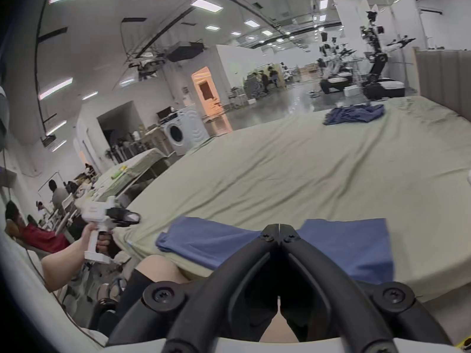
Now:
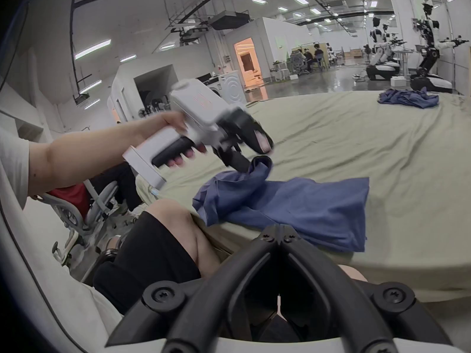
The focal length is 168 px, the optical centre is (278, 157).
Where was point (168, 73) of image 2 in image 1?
[130, 110]
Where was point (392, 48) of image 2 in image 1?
[342, 59]
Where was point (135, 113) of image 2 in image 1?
[101, 154]
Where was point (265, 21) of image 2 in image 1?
[219, 48]
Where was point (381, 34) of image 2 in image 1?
[330, 48]
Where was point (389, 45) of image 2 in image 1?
[339, 57]
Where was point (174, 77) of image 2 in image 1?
[136, 114]
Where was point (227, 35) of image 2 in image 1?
[183, 66]
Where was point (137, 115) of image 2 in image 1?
[104, 156]
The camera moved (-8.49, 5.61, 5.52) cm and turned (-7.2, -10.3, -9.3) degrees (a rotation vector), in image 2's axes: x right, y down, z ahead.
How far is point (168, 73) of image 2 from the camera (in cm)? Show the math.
Same point in image 1: (130, 110)
Lens distortion: too large to triangulate
Depth by eye ≈ 570.5 cm
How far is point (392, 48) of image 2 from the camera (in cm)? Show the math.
Same point in image 1: (342, 59)
Lens distortion: too large to triangulate
Depth by eye ≈ 279.4 cm
